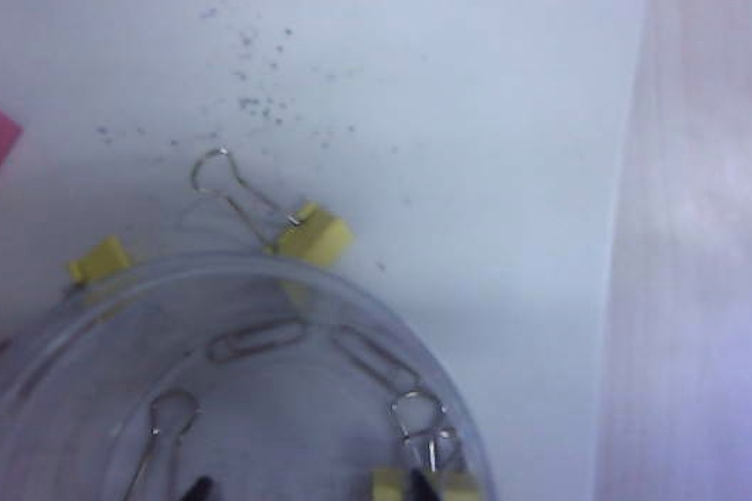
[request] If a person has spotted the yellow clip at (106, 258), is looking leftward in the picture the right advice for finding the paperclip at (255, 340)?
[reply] No
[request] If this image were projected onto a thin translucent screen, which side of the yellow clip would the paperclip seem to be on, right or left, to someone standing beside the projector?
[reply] Right
